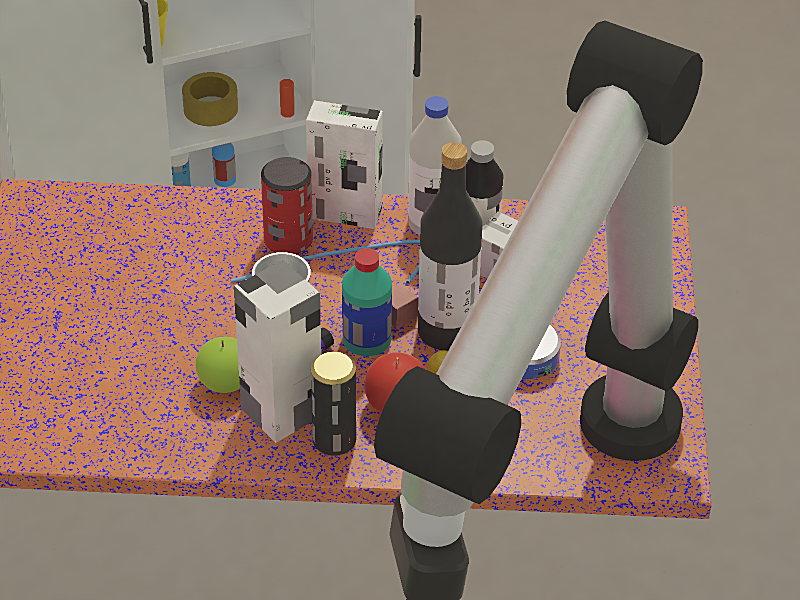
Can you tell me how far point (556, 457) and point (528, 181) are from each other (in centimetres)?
166.6

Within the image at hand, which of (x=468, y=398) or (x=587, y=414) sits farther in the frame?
(x=587, y=414)

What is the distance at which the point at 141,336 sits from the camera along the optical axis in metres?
2.591

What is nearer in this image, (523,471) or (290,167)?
(523,471)

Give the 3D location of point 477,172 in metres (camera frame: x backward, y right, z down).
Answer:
(-2.634, 0.101, -0.166)

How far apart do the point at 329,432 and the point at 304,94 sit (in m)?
1.543

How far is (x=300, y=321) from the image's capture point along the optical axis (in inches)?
92.74

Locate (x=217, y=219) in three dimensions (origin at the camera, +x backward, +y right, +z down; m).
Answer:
(-2.752, -0.248, -0.109)

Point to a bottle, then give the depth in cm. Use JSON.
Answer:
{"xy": [448, 254], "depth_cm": 246.3}

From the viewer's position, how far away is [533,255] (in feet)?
6.179

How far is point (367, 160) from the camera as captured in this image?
265.9 centimetres

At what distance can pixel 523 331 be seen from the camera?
6.107 feet

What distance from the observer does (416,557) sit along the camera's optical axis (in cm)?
189.7

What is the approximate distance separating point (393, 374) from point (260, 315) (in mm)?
206

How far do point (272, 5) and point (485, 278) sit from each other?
1232mm

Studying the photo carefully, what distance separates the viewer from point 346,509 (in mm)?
3449

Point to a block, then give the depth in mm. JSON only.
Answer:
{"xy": [403, 305], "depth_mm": 2587}

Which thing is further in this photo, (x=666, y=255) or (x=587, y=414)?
(x=587, y=414)

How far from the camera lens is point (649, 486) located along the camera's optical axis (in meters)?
2.422
